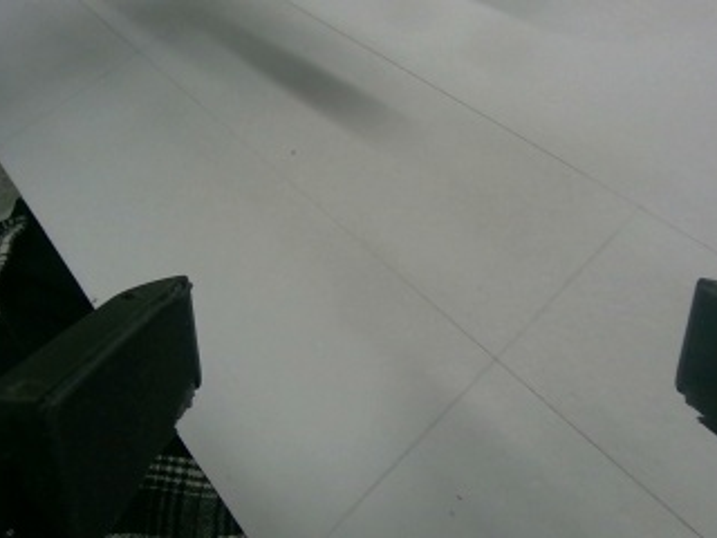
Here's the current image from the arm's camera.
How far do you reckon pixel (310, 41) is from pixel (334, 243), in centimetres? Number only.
14.8
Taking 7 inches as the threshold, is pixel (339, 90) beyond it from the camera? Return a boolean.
True
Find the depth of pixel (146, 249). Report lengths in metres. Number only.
0.249
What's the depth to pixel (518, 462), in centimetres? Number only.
16.8
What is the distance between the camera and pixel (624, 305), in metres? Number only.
0.184
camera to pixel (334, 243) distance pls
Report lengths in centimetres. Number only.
22.7
